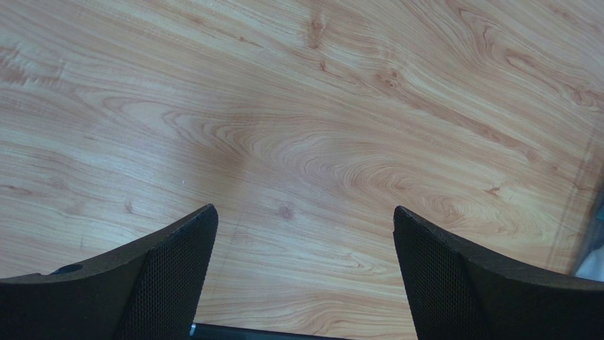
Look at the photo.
At what distance from the camera does the point at (558, 213) appear? Tell me briefly.

I'd say 41.5 cm.

How far from the camera would you say the point at (117, 108) is? Tell me briefly.

Looks like 23.6 cm.

Is the point at (458, 196) more than 55 cm from where the picture was taken? Yes or no?

No.

camera to the point at (54, 100) distance pls
Tell me briefly.

Around 22.2 cm.

Please compare the point at (541, 139) and the point at (263, 233) and say which is nearer to the camera. Tell me briefly.

the point at (263, 233)

